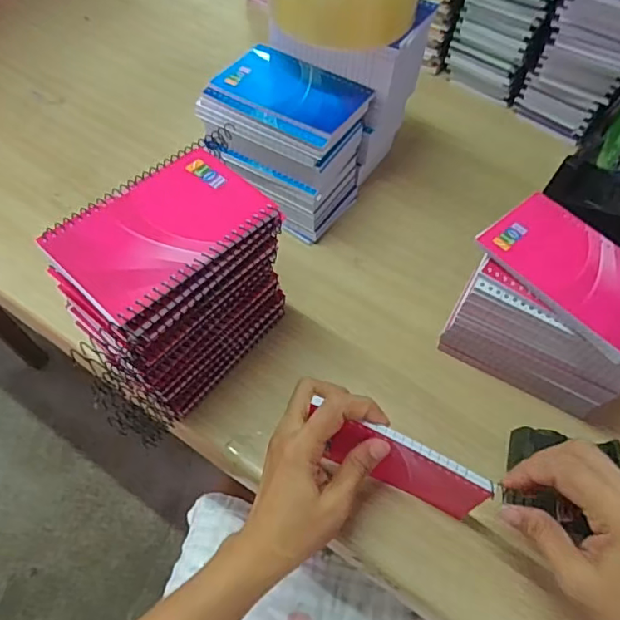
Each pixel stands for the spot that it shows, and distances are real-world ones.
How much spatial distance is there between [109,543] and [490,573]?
1.093 m

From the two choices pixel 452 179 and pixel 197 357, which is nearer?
pixel 197 357

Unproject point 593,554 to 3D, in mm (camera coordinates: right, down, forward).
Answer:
(156, 134, 296)

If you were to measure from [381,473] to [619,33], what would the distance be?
1.633 ft

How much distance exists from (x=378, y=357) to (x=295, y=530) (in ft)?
0.611

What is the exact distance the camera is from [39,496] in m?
1.287

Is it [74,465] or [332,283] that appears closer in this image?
[332,283]

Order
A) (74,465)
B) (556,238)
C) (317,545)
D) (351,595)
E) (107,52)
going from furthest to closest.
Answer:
(74,465), (107,52), (351,595), (556,238), (317,545)

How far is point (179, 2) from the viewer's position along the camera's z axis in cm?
79.8

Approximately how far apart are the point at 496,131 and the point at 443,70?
0.130 metres

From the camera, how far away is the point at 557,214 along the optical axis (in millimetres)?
416

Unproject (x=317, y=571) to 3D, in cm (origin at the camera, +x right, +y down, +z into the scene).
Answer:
(0.9, 28.7, 59.2)

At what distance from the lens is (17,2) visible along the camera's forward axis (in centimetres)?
79.9

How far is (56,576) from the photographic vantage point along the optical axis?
1222 millimetres

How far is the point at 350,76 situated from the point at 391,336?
0.812ft

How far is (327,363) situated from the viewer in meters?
0.477

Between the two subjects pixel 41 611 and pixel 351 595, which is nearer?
pixel 351 595

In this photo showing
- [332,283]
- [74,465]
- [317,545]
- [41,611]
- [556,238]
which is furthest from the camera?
[74,465]

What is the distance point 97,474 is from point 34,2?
100.9cm

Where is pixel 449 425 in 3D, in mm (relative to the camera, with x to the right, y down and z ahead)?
(115, 96, 445)

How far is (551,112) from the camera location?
649mm

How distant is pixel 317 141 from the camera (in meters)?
0.463

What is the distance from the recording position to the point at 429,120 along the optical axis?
26.30 inches
